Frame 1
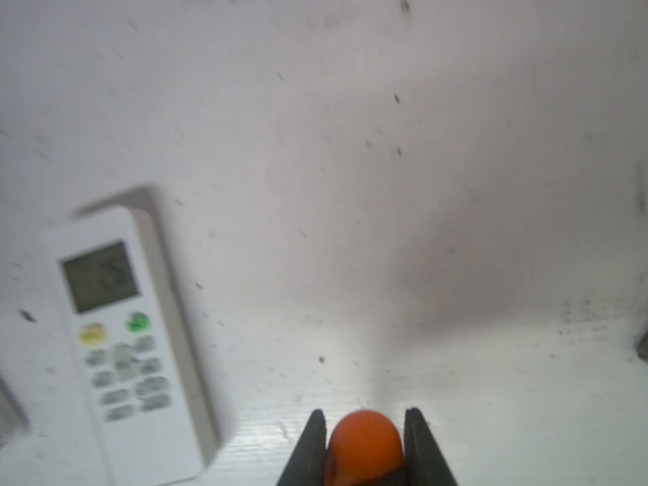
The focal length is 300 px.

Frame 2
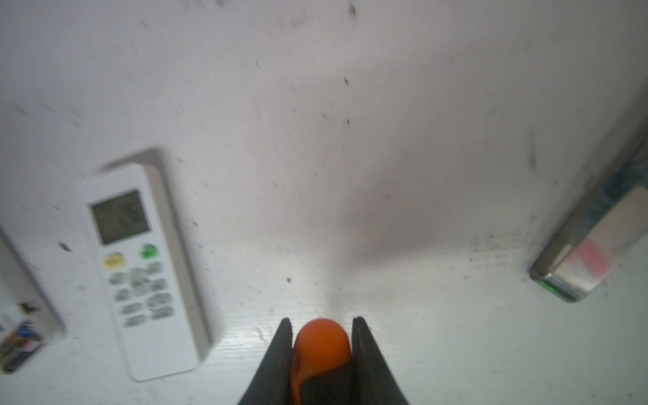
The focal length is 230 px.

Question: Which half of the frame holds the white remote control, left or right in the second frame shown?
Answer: left

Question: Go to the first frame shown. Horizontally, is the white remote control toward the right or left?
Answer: left

